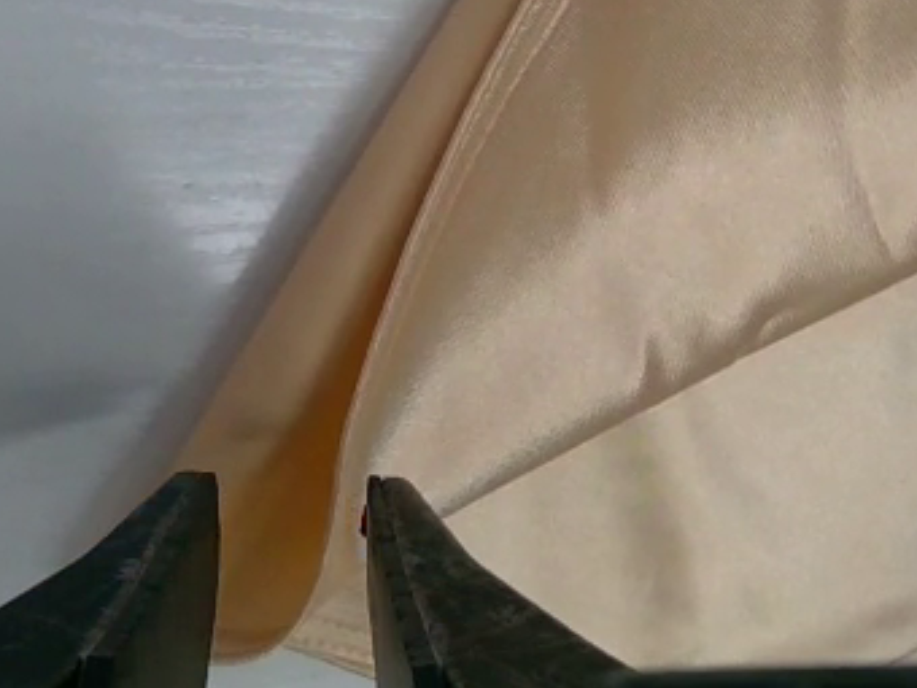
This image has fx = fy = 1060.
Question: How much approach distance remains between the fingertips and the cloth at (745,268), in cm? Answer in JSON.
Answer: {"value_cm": 5.9}

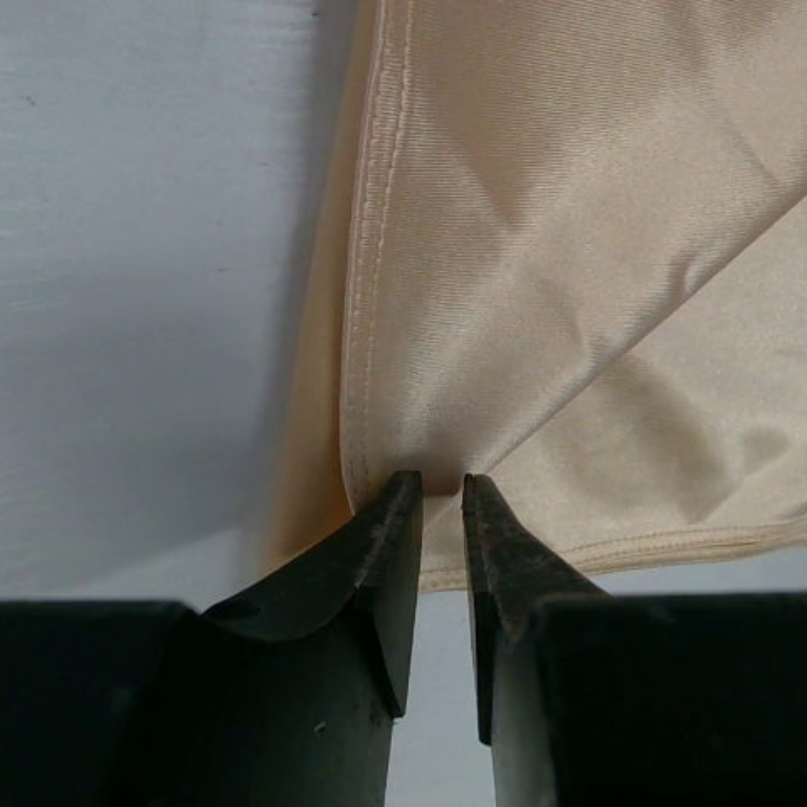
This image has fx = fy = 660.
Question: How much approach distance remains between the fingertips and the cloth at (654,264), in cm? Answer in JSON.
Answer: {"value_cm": 4.7}

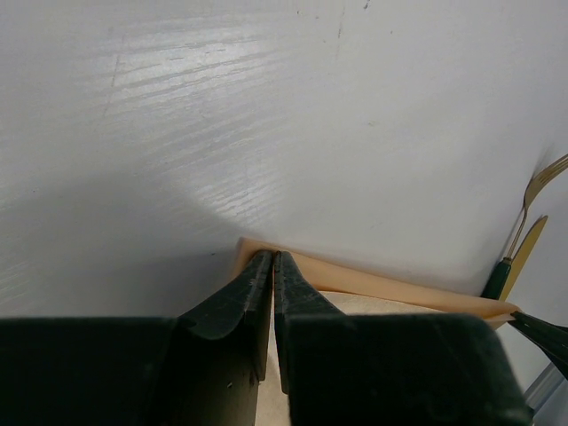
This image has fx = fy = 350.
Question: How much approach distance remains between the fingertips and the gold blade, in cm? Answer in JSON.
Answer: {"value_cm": 10.4}

